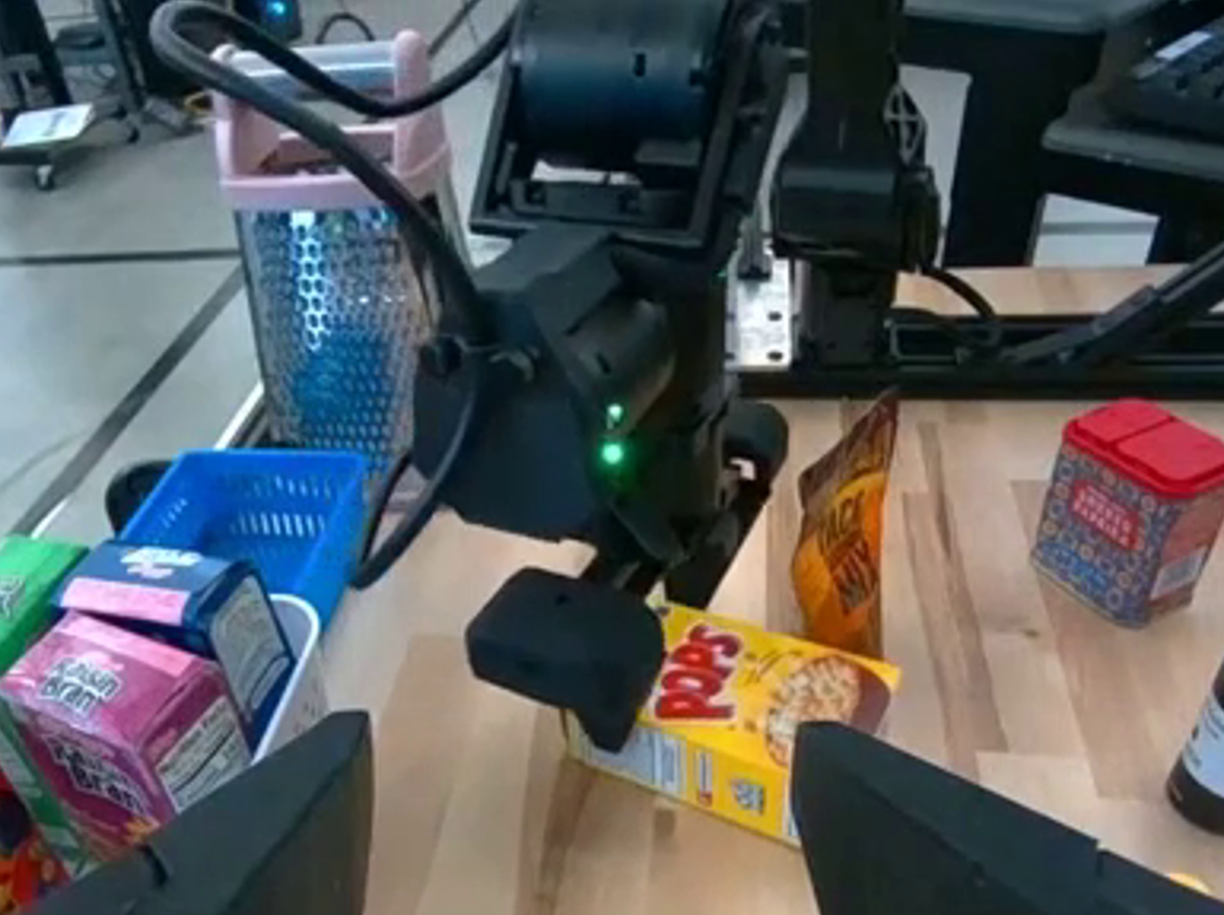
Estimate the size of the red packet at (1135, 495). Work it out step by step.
True size ~ 9.5 cm
Opposite edges: (1087, 607), (1171, 415)
Size in the image = sqrt((1171 - 1087)**2 + (607 - 415)**2) = 210 px
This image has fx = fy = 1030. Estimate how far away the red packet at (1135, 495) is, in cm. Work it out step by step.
Distance = focal length * true size / size in the image = 1030 * 9.5 / 210 = 46.6 cm
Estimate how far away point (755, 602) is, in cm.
51.8
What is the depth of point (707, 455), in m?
0.365
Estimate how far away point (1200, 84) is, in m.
0.719
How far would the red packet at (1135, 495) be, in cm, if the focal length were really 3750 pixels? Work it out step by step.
Distance = focal length * true size / size in the image = 3750 * 9.5 / 210 = 169.6 cm
